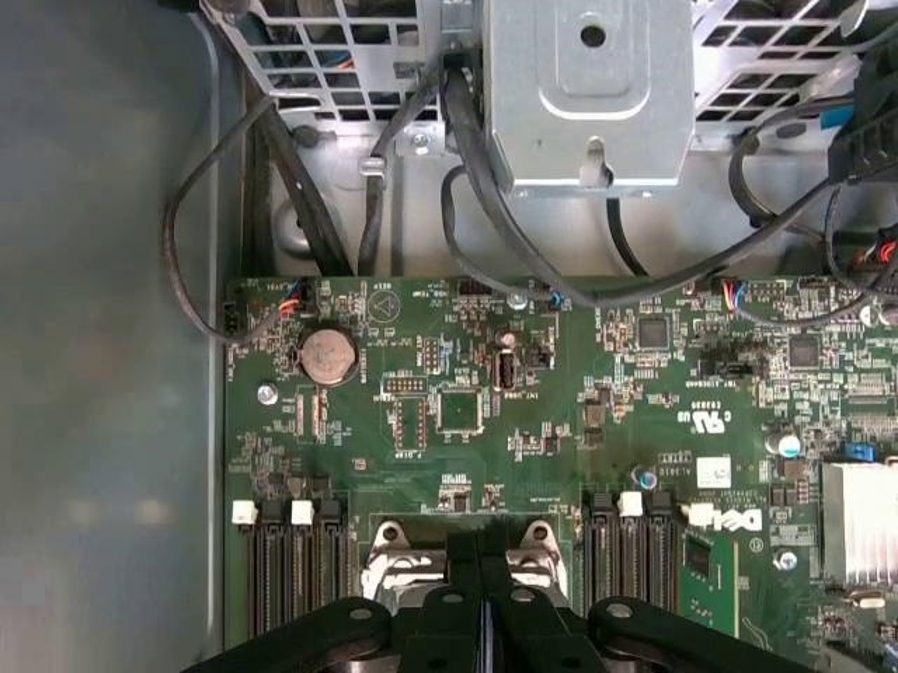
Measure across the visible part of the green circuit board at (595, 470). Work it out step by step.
Actual span ≈ 22.4 cm
Edges: (226, 464), (818, 474)
Span in the image = √((818 - 226)² + (474 - 464)²) = 592 px
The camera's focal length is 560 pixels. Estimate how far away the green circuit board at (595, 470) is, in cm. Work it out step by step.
Distance from the camera = focal length × actual span / span in the image = 560 × 22.4 / 592 = 21.2 cm
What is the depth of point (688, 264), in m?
0.226
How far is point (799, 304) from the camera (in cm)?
21.1
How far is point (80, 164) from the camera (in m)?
0.132
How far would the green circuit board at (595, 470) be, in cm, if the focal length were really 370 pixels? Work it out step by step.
Distance from the camera = focal length × actual span / span in the image = 370 × 22.4 / 592 = 14.0 cm
